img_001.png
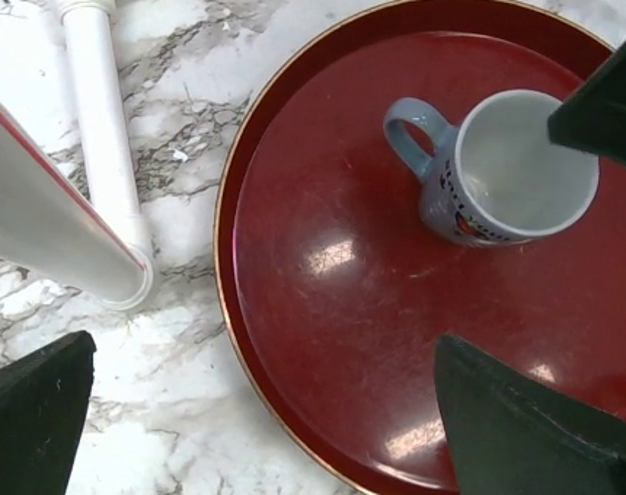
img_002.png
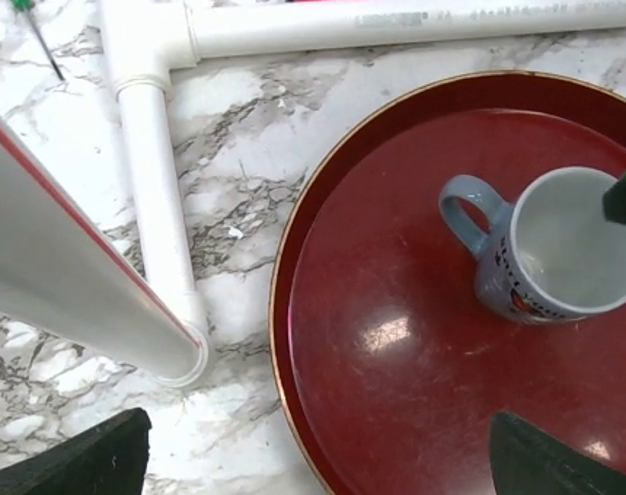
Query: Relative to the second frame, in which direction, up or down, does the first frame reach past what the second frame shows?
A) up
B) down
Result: B
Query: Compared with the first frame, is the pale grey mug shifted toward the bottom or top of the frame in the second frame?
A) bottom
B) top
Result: A
